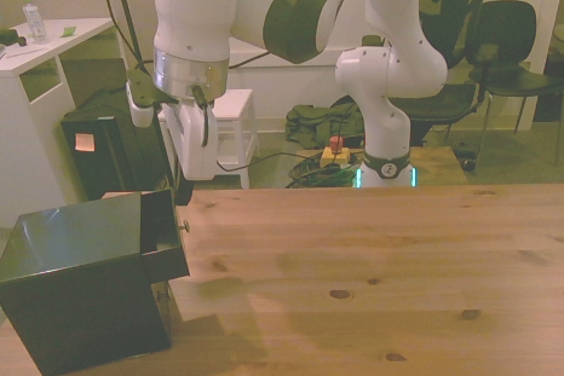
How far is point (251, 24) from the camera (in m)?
0.555
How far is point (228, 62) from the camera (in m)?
0.559
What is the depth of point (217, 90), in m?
0.560
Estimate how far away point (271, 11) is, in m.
0.536
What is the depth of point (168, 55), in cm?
52.5
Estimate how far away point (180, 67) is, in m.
0.525
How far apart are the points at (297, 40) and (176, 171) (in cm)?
24.2
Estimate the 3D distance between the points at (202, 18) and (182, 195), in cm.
25.1
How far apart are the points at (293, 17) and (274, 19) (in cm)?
2.4
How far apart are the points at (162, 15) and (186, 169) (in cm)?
16.7
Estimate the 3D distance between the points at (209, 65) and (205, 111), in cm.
6.2
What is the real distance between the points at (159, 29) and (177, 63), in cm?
4.3
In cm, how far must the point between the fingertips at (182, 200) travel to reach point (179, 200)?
1.1
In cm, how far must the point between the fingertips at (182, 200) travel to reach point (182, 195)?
1.8
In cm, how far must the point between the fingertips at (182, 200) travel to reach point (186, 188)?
3.1
